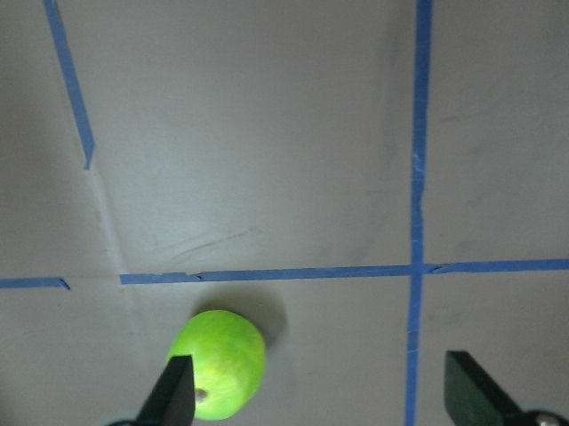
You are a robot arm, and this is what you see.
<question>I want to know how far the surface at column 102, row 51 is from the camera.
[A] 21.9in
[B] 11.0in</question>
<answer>[B] 11.0in</answer>
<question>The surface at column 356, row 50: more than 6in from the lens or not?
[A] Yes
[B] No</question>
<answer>[A] Yes</answer>
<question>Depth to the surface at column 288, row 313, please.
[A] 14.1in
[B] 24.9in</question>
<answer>[A] 14.1in</answer>
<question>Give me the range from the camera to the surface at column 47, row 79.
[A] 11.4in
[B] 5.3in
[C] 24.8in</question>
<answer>[A] 11.4in</answer>
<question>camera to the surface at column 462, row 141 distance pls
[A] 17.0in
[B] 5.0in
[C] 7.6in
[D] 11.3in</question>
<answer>[D] 11.3in</answer>
